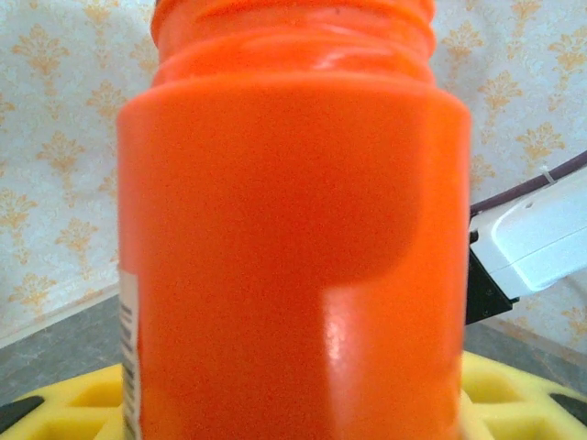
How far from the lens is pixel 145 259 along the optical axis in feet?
0.16

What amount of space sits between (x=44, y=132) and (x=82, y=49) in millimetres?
118

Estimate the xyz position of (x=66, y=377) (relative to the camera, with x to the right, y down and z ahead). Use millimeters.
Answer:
(-264, 186, 424)

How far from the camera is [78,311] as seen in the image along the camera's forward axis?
0.53m

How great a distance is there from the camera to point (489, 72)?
0.53 meters

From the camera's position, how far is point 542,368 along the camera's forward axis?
0.50 m

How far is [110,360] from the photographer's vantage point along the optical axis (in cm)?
45.1

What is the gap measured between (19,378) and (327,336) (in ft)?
1.70

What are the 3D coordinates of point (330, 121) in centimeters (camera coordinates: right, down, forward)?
(0.5, -1.2, 4.4)

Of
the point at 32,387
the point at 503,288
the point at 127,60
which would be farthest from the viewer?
the point at 127,60

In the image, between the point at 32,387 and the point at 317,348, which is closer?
the point at 317,348

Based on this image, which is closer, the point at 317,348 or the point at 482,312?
the point at 317,348

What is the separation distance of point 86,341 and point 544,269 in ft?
1.69

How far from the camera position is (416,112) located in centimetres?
4.7

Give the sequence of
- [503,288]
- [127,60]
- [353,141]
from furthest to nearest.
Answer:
[127,60] > [503,288] > [353,141]

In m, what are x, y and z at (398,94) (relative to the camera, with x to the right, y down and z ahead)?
(0.014, -0.016, 0.046)

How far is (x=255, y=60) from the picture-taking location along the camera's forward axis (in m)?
0.05

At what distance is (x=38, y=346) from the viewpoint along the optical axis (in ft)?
1.52

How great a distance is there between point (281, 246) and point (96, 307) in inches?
23.02

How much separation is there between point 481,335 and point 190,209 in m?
0.62

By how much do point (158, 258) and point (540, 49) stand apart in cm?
61.6

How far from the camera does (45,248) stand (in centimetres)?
50.1
